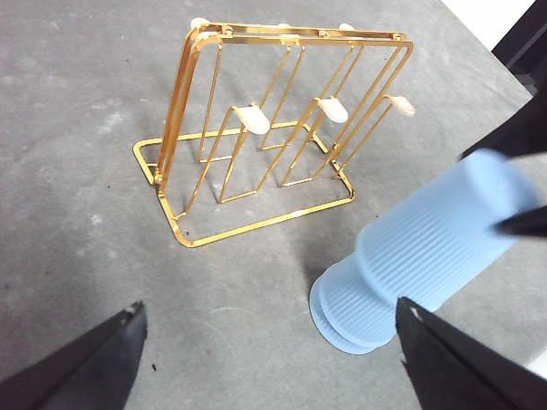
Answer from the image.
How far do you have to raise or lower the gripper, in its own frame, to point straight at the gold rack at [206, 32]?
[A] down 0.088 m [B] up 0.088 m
[B]
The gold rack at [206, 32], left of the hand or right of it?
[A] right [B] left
[B]
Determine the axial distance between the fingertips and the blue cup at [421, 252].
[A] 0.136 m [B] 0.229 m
[A]
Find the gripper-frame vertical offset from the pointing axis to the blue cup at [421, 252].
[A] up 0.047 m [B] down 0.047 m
[B]
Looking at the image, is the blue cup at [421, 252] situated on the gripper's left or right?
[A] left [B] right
[B]
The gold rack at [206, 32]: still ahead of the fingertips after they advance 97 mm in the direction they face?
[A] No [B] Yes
[B]
